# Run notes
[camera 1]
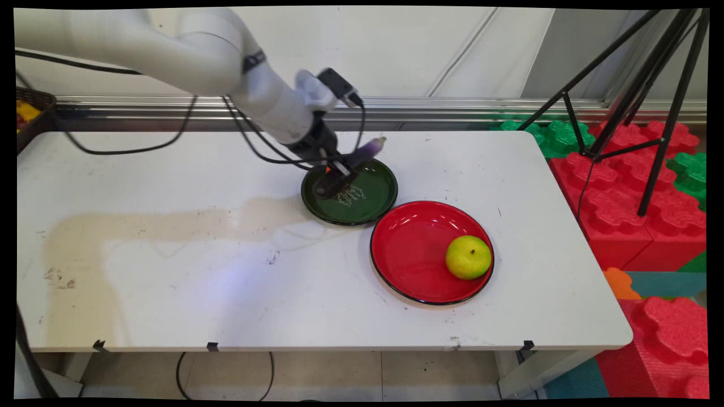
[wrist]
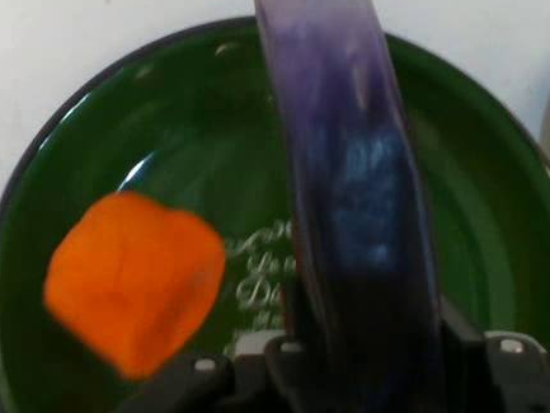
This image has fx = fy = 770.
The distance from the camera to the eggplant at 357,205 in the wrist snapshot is 15.1cm.
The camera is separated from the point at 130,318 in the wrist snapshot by 25.8cm.
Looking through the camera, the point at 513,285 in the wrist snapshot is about 30.5cm away.
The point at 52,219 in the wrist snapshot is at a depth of 31.0cm.
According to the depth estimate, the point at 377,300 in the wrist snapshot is 15.2cm from the camera.
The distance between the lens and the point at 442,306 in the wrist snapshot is 16.3cm.
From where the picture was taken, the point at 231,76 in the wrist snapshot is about 32.1cm away.
